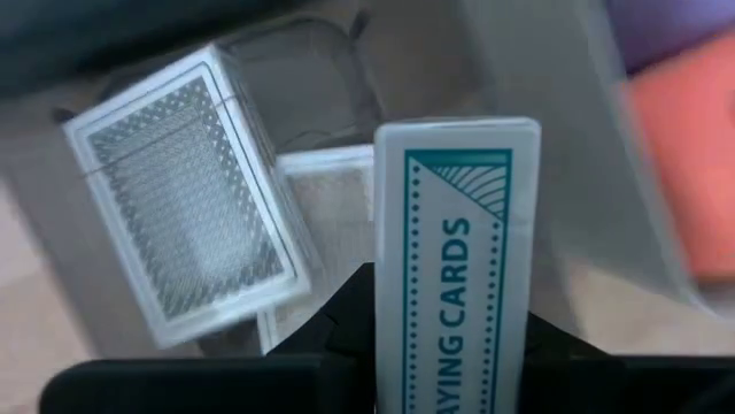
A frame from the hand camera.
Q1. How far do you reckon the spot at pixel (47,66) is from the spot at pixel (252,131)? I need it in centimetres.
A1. About 8.1 cm apart.

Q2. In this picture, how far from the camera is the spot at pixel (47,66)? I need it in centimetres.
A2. The camera is 13.4 cm from the spot at pixel (47,66).

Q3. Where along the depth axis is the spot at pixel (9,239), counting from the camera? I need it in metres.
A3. About 0.147 m from the camera.

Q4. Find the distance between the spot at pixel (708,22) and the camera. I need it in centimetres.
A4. 12.8 cm.

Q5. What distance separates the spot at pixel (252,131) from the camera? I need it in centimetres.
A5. The depth is 12.8 cm.

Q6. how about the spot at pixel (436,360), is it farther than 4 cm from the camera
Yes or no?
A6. yes

